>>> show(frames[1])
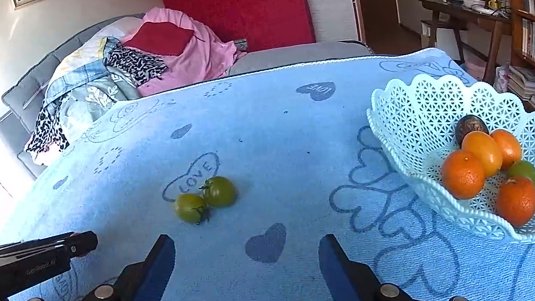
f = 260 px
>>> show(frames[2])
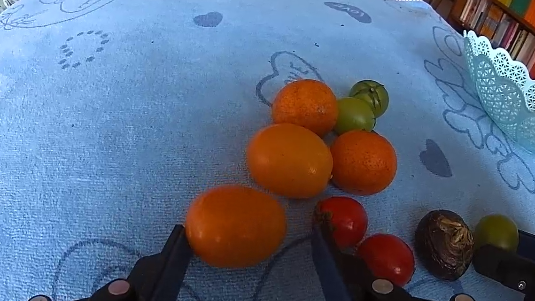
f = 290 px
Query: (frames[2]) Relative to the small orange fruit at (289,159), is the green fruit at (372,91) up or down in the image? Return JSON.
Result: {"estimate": "up"}
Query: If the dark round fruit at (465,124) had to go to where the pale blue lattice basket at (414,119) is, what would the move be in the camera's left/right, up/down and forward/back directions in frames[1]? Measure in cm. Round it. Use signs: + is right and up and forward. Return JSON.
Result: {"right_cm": -4, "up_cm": 1, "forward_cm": 3}
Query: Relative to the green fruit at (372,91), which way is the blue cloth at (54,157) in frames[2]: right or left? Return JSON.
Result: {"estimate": "left"}
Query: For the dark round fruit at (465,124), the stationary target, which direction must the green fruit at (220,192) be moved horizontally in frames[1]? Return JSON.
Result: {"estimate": "right"}
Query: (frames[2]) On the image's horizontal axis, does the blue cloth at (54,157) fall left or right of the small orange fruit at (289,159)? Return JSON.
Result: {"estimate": "left"}
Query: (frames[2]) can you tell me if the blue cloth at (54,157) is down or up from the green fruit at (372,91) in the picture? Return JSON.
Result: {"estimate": "down"}
